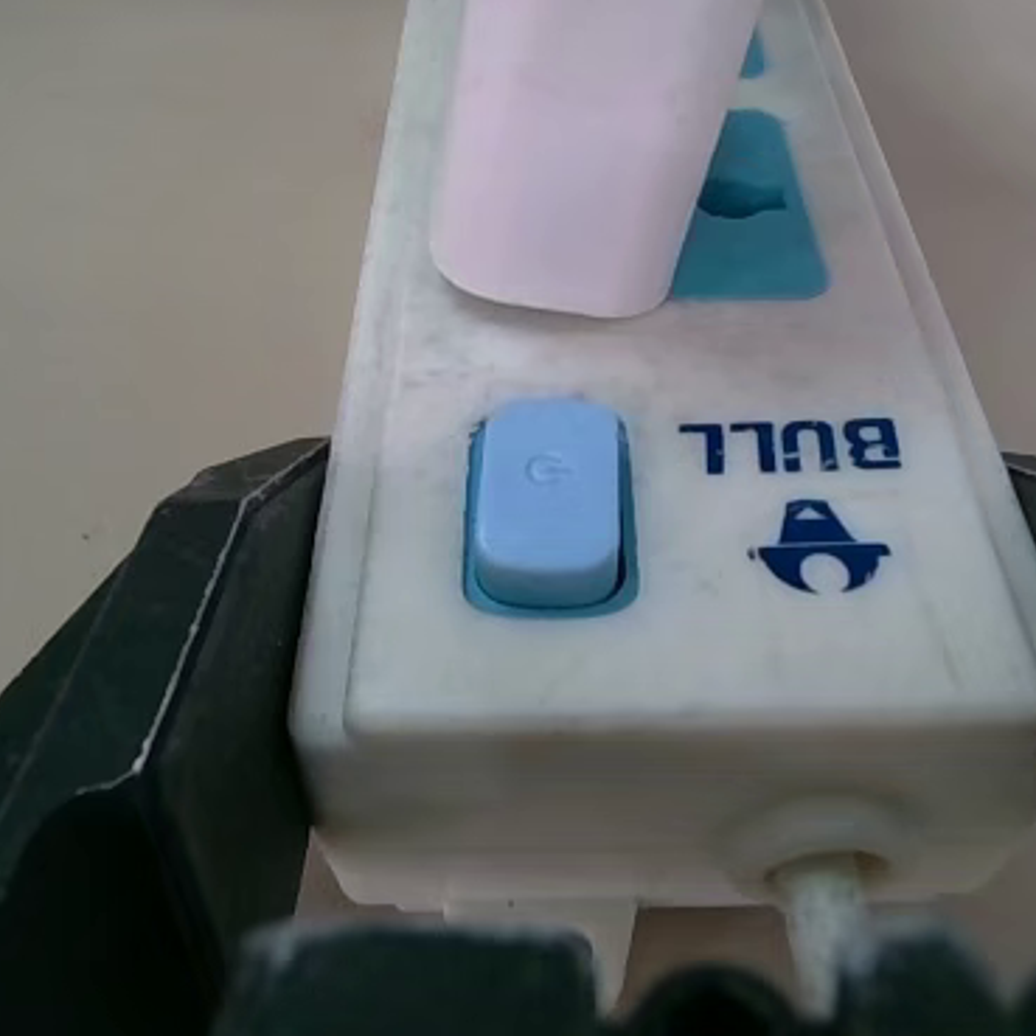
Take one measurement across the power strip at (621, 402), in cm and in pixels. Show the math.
Real span ≈ 5.5 cm
Endpoints: (349, 359), (998, 462)
Span in the image = sqrt((998 - 349)^2 + (462 - 359)^2) = 657 px
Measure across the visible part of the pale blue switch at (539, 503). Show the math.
Real span ≈ 1.1 cm
Endpoints: (473, 503), (619, 503)
Span in the image = 619 - 473 = 146 px
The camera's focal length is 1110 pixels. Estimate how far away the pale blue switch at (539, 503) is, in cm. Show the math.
Distance from the camera = focal length * real span / span in the image = 1110 * 1.1 / 146 = 8.4 cm
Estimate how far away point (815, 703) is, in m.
0.074
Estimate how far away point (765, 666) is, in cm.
7.6
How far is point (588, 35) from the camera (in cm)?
8.2
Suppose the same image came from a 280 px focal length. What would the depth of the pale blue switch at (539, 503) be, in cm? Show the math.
Distance from the camera = focal length * real span / span in the image = 280 * 1.1 / 146 = 2.1 cm
